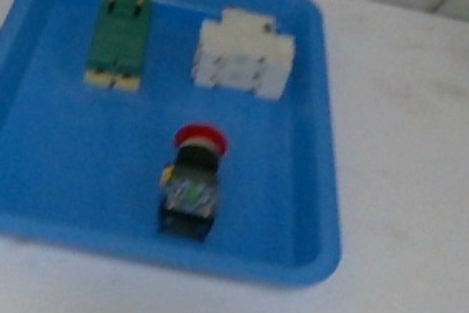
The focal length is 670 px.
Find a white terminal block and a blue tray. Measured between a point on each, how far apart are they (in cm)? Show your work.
White terminal block: pixel (243, 55), depth ≈ 51.5 cm
Blue tray: pixel (52, 158), depth ≈ 46.4 cm
Difference in the image plane ≈ 16.1 cm
Depth difference = 51.5 - 46.4 = 5.1 cm
Distance = sqrt(difference in the image plane^2 + depth difference^2) = sqrt(16.1^2 + 5.1^2) = 16.9 cm
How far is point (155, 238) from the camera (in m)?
0.43
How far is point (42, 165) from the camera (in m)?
0.46
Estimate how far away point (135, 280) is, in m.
0.41
